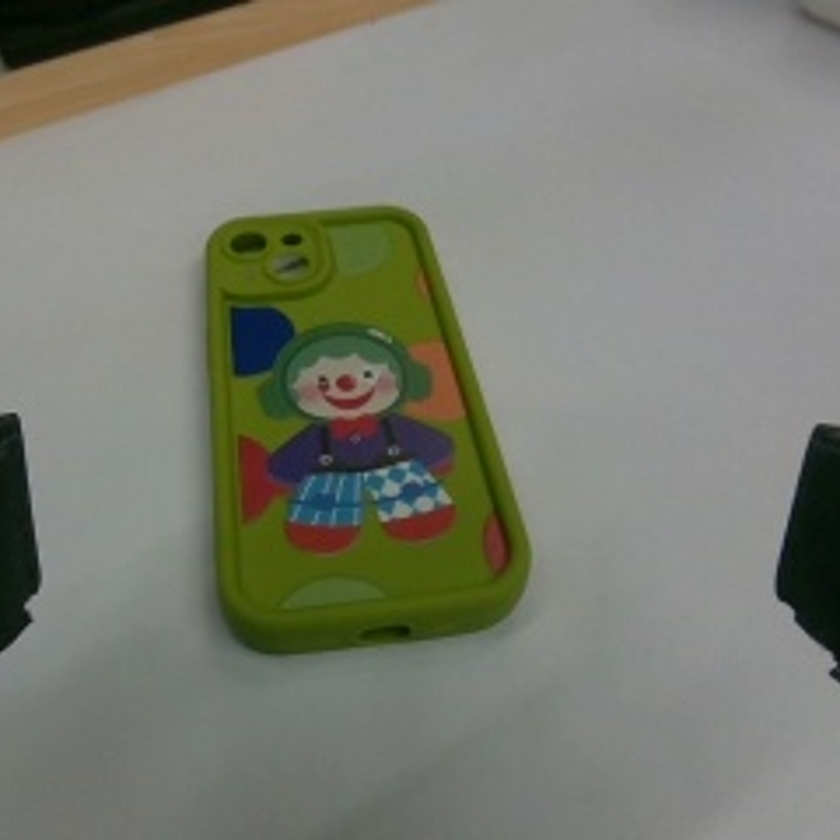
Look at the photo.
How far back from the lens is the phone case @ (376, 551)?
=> 18.4 centimetres
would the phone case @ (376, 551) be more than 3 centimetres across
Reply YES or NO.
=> YES
